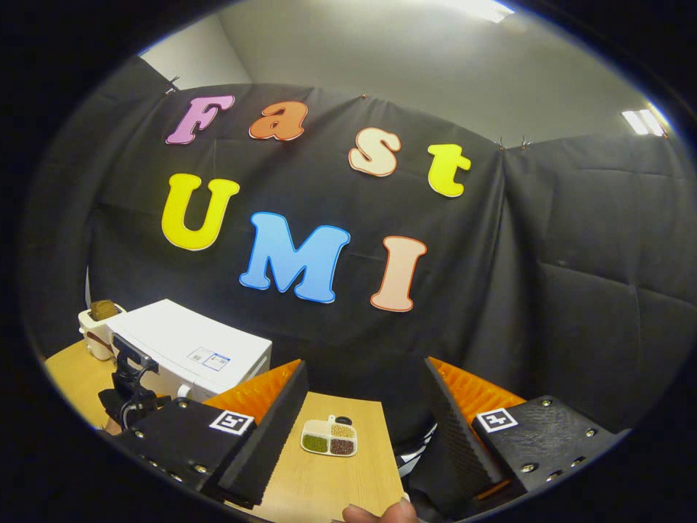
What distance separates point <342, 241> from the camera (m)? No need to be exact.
Roughly 0.74 metres.
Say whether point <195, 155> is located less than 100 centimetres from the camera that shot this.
Yes.
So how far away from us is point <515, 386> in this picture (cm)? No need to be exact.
Roughly 57 centimetres.
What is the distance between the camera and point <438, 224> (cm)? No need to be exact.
Roughly 80 centimetres.
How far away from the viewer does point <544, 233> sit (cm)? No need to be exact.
Roughly 61 centimetres.
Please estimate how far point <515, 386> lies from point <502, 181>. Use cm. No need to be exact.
Roughly 99 centimetres.
